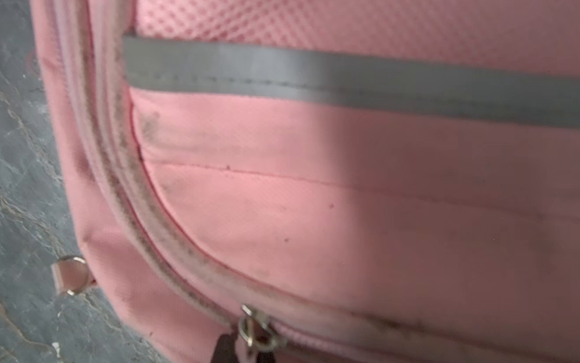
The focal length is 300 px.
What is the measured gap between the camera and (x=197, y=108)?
6.2 cm

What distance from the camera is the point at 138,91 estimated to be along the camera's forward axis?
62 mm

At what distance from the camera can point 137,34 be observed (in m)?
0.056

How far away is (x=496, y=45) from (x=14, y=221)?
19.5cm

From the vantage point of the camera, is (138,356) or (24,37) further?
(138,356)

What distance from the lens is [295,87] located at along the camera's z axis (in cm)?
6.1

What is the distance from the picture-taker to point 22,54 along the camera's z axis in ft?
0.395

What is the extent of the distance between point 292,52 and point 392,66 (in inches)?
0.77

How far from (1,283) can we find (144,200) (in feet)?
0.434

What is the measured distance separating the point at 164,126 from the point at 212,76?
1.7cm

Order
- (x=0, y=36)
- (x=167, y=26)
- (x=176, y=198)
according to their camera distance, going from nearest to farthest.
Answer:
(x=167, y=26) → (x=176, y=198) → (x=0, y=36)

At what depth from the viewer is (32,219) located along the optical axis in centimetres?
13.2

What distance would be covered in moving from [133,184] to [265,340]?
0.189 ft

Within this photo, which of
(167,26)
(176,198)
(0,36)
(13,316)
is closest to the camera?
(167,26)

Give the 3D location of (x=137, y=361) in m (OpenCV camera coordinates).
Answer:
(-0.085, 0.094, 0.154)

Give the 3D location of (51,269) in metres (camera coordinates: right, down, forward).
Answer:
(-0.125, 0.043, 0.138)

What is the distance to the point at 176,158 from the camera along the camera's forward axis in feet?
0.234

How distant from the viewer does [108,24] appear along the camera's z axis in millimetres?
56

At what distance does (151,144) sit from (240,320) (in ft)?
0.177

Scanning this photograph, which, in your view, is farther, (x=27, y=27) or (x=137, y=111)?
(x=27, y=27)

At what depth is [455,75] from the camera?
0.205ft

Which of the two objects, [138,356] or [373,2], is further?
[138,356]

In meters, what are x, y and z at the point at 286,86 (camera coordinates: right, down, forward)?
(-0.001, -0.018, 0.061)
